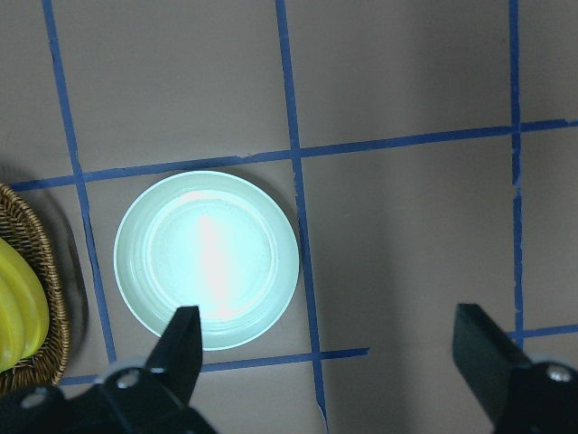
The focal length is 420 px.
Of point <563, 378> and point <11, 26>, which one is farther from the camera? point <11, 26>
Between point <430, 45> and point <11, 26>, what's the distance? around 0.436 meters
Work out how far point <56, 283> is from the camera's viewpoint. around 0.443 meters
